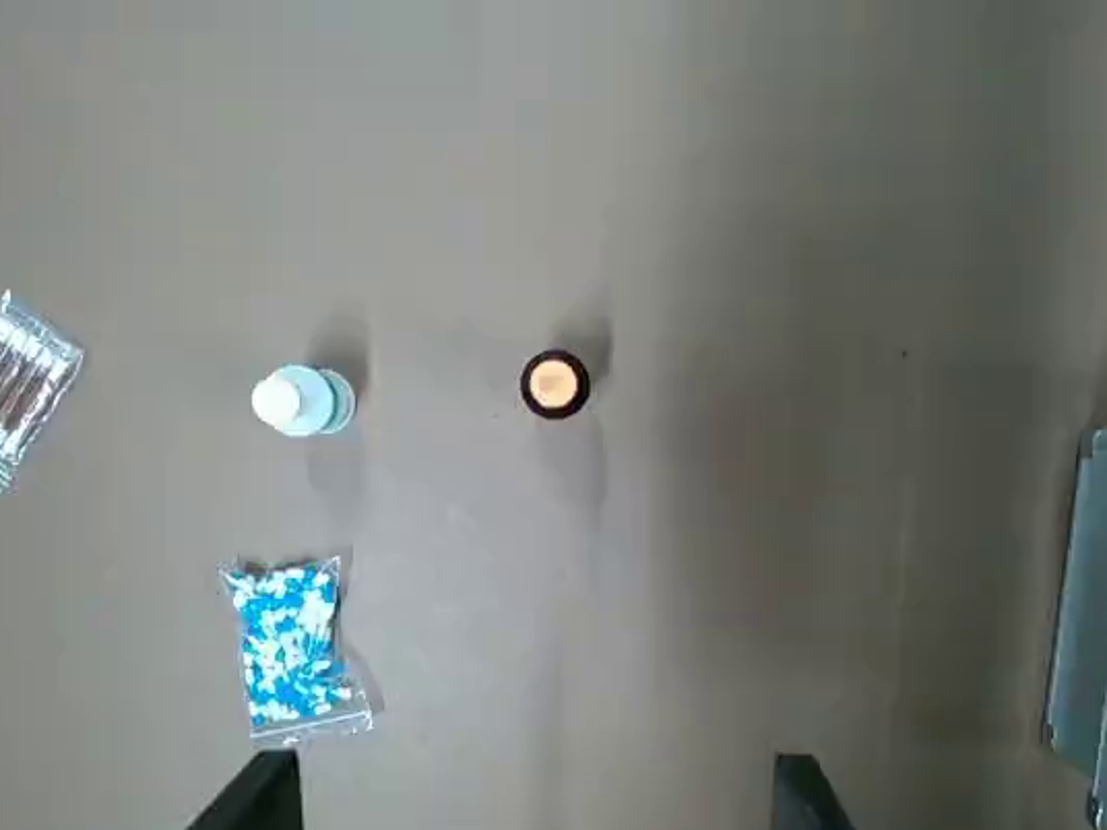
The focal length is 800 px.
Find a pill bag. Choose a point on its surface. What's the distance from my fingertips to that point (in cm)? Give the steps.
Where the fingertips would meet: at (541, 766), depth ≈ 15.6 cm
Pill bag: at (302, 692), depth ≈ 59.6 cm
Ahead = object depth − fingertip depth = 59.6 − 15.6 = 44.0 cm
Right of the fingertips ≈ -20.2 cm
Down from the fingertips ≈ 8.8 cm
Straight-line distance = √(ahead² + right² + down²) = √(44.0² + (-20.2)² + 8.8²) = 49.2 cm
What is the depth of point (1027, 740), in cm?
61.3
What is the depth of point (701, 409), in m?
0.58
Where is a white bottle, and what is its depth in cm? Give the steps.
Position in the image: (302, 401)
Edge pixels: (303, 366), (303, 436)
Span in pixels = 436 − 366 = 70 px
Actual span ≈ 4.4 cm
Depth = focal length × actual span ÷ span in pixels = 800 × 4.4 ÷ 70 = 50.3 cm
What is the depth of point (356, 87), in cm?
55.5
